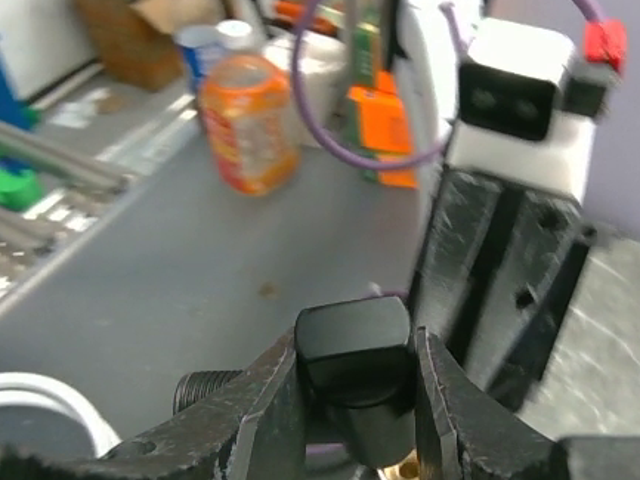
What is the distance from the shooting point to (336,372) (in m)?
0.121

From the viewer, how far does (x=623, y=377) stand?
1.792 feet

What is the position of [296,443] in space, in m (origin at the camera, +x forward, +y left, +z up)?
(0.109, 0.004, -0.038)

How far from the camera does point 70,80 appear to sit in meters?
2.500

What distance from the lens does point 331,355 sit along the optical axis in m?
0.118

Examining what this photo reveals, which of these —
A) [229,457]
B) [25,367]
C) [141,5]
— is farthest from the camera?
[141,5]

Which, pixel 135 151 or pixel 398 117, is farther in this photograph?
pixel 135 151

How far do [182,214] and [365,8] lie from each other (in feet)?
1.092

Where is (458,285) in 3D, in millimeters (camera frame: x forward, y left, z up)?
(226, -55, -18)

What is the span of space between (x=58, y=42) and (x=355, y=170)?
6.761 feet

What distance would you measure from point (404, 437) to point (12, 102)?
2.100 m

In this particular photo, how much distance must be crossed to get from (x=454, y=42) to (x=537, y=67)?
25.4 cm

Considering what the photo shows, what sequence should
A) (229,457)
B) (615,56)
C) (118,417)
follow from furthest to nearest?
(118,417) > (615,56) > (229,457)

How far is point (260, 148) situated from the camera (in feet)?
2.311

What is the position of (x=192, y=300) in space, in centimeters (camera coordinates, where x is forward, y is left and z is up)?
(64.7, 13.7, -6.7)

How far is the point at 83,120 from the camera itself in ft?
7.646

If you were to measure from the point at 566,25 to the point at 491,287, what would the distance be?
1.621ft

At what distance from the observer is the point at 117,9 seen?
2267 millimetres

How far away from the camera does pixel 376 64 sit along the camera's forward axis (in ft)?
2.221

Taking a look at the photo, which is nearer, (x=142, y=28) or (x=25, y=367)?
(x=25, y=367)

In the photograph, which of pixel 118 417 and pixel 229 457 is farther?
pixel 118 417

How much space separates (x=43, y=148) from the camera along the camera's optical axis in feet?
2.680
